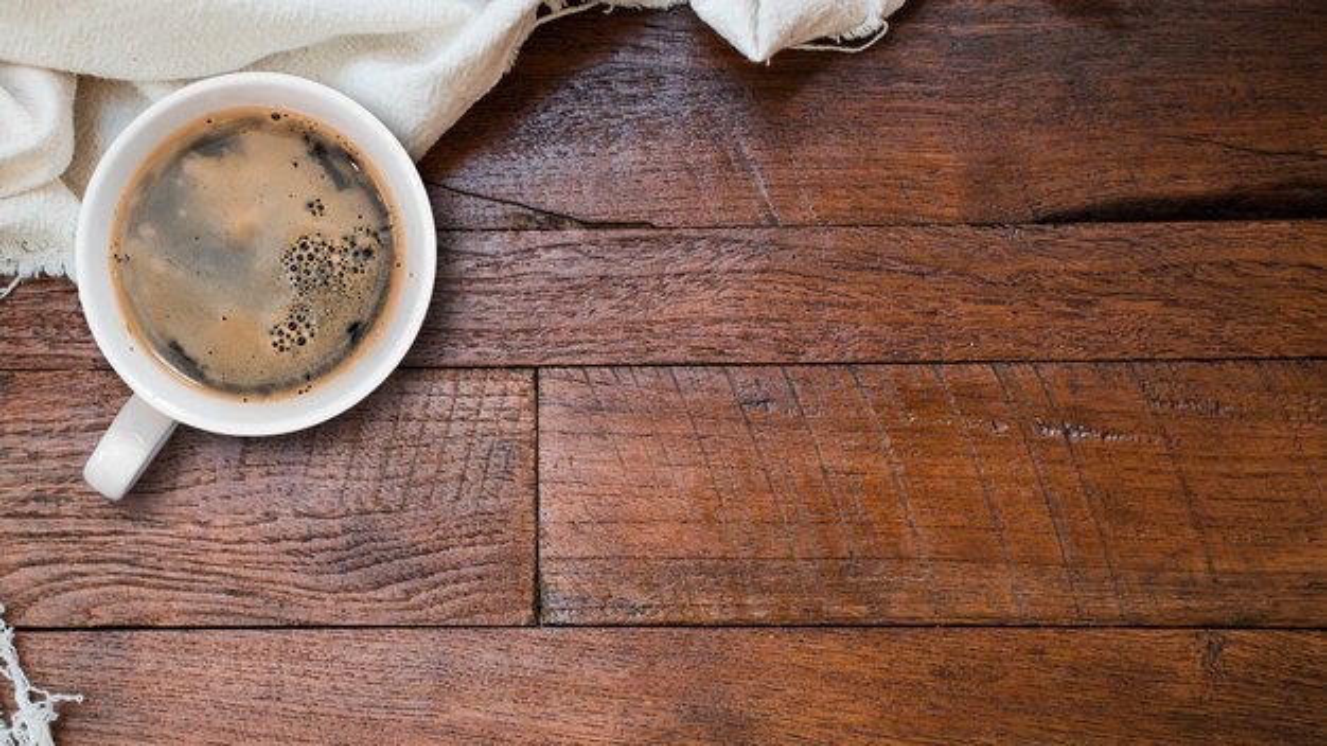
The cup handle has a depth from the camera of 46.7 centimeters.
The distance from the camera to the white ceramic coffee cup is 47.4 centimeters.
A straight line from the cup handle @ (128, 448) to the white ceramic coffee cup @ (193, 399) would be 2.0 centimeters long.
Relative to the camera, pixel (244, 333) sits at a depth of 48.5 centimeters.
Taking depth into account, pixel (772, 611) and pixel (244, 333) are 15.5 centimeters apart.
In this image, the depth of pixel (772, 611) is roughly 49.4 centimeters.
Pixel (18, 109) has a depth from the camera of 46.9 centimeters.
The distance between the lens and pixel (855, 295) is 49.9 centimeters.
